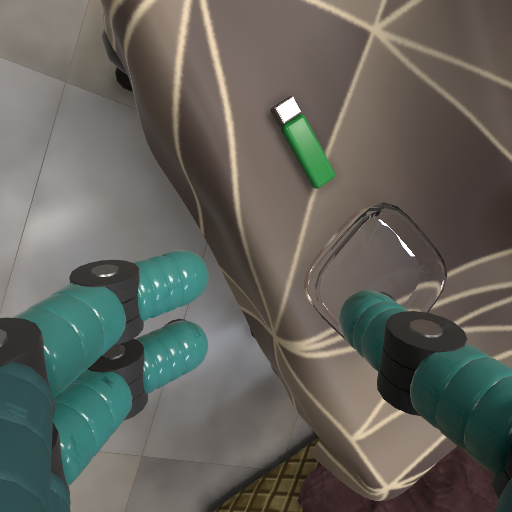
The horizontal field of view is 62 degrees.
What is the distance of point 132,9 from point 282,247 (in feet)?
0.69

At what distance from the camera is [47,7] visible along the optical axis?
2.137 feet

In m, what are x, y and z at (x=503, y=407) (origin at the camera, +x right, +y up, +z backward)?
(0.046, -0.028, -0.079)

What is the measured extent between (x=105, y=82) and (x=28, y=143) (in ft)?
0.51

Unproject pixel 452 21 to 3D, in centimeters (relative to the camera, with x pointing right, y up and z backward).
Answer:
(17.7, 21.1, -38.5)

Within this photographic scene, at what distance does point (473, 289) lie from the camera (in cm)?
43.8

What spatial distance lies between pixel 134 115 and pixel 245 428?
2.059ft

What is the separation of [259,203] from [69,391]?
268 mm

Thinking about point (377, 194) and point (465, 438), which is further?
point (377, 194)

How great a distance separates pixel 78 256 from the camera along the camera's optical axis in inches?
28.22

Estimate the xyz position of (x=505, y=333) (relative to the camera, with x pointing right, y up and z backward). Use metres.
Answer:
(0.269, -0.083, -0.461)

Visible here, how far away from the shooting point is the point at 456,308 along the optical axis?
1.427 feet

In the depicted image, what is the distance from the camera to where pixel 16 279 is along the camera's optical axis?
693mm

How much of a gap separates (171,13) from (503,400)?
321 millimetres

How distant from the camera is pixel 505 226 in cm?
43.9

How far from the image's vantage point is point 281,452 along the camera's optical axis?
35.32 inches

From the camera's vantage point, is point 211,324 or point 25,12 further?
point 211,324

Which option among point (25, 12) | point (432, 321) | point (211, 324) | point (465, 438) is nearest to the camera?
point (465, 438)

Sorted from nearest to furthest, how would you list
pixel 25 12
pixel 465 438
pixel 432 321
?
pixel 465 438 < pixel 432 321 < pixel 25 12

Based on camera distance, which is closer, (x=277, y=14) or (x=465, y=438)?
(x=465, y=438)

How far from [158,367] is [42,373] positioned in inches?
1.67

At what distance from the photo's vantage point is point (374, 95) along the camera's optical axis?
371mm

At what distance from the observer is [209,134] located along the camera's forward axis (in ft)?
1.07
